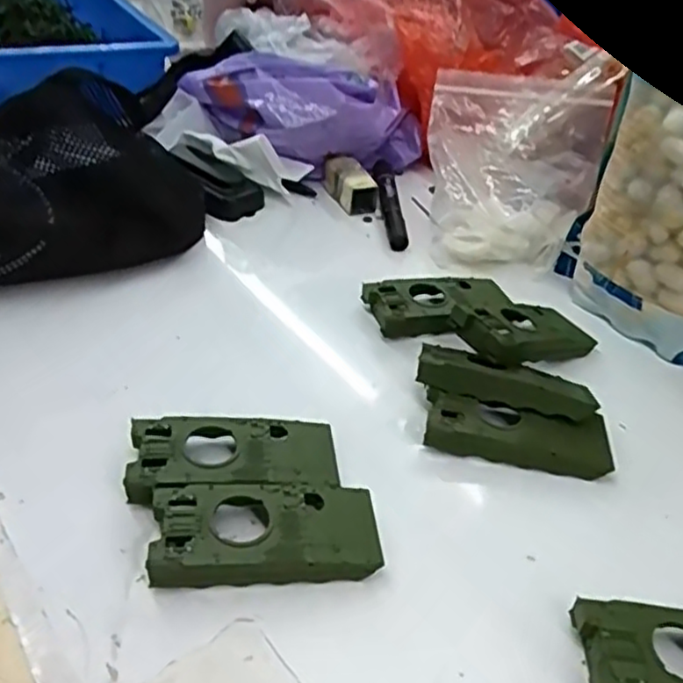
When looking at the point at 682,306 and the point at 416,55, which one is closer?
the point at 682,306

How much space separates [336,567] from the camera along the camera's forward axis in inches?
12.54

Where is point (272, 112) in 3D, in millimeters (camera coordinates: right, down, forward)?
(-59, -194, 595)

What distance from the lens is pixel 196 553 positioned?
307mm

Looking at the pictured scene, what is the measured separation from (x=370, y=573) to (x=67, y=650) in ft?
0.435

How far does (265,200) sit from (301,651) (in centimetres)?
39.9

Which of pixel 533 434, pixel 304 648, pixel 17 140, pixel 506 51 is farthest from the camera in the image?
pixel 506 51

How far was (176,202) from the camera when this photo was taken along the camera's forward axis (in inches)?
21.24

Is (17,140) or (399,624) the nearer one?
(399,624)

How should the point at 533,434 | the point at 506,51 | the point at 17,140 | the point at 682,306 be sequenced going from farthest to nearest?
the point at 506,51, the point at 17,140, the point at 682,306, the point at 533,434

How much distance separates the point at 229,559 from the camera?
30.8cm

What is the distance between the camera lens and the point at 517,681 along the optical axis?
0.295 m

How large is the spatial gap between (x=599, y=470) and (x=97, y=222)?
365mm

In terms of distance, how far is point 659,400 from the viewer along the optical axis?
45.3cm

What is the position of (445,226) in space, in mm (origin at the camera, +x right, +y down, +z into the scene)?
(86, -95, 580)

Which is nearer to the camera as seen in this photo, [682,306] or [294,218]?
[682,306]

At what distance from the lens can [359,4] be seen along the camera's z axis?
0.651 meters

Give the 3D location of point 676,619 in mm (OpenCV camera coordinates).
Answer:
(146, 121, 305)

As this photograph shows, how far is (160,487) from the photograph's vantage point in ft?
1.099

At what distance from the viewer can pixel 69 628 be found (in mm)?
295

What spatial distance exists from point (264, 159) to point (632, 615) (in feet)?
1.458

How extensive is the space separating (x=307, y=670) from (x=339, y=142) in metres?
0.453

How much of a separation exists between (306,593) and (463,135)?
17.00 inches
